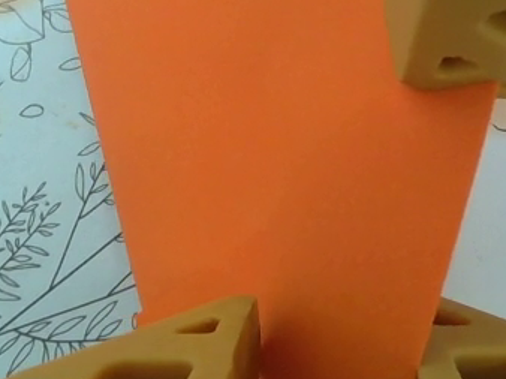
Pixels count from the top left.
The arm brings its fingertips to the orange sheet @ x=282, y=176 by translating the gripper 1 centimeter left, 2 centimeters up and 1 centimeter forward.
